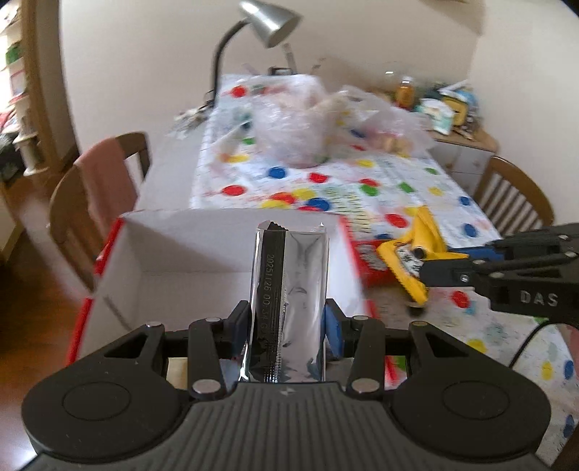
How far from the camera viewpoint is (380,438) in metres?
0.040

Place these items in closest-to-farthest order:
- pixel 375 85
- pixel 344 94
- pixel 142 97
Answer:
pixel 344 94 → pixel 142 97 → pixel 375 85

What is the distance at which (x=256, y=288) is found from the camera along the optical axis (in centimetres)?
14.9

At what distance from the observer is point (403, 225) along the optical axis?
494 millimetres

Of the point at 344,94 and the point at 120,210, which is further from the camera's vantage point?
the point at 120,210

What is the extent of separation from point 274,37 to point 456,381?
79.2 centimetres

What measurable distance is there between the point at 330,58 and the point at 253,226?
91.1 cm

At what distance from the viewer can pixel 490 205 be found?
103.5 centimetres

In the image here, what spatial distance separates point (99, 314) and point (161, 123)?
0.918 meters

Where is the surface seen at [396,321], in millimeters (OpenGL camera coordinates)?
(154, -113, -346)

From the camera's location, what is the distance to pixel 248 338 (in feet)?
0.435

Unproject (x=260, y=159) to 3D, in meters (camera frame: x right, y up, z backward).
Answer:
(-0.061, 0.191, -0.613)

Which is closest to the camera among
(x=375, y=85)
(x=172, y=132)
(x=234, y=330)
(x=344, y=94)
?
(x=234, y=330)

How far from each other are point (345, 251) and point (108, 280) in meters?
0.269

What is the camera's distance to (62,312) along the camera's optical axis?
3.259ft

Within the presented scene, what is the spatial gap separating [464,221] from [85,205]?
937mm

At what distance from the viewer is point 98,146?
557mm

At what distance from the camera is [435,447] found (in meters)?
0.035

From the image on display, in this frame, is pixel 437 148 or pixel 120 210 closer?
pixel 120 210

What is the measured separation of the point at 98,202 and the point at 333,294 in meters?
0.636

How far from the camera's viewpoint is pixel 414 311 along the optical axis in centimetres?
36.0

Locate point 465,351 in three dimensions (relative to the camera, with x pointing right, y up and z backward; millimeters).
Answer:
(56, -35, -66)
